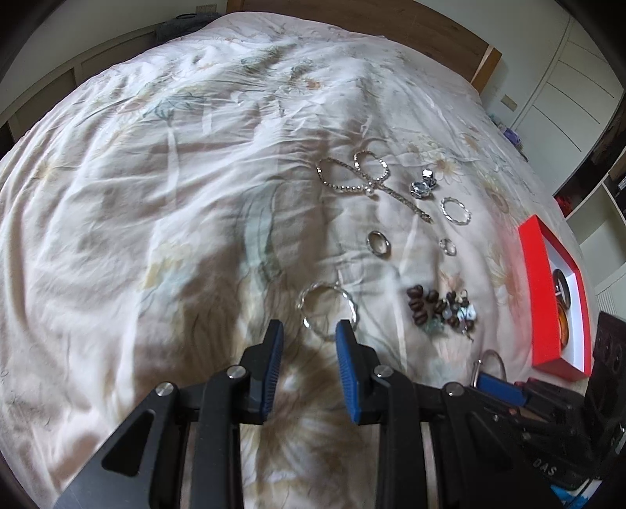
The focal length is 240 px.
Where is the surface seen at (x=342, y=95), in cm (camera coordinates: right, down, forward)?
(4.5, -22.8, 26.7)

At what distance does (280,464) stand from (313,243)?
5.49 inches

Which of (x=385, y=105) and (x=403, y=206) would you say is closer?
(x=403, y=206)

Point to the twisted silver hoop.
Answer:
(328,311)

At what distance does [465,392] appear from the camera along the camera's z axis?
0.061 meters

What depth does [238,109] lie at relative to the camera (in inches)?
8.67

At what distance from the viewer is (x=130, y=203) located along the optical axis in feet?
0.438

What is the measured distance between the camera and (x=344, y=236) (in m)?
0.178

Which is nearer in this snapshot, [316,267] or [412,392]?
[412,392]

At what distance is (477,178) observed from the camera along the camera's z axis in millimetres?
290

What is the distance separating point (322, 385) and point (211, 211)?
0.123 m

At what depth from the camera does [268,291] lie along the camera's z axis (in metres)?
0.135

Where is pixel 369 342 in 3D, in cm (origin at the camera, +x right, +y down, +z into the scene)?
(3.7, 4.9, 14.3)

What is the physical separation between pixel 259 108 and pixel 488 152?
51.1 centimetres

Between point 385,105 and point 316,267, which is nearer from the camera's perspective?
point 316,267

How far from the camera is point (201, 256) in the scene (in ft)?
0.401

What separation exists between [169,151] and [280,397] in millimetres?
203

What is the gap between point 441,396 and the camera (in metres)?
0.062
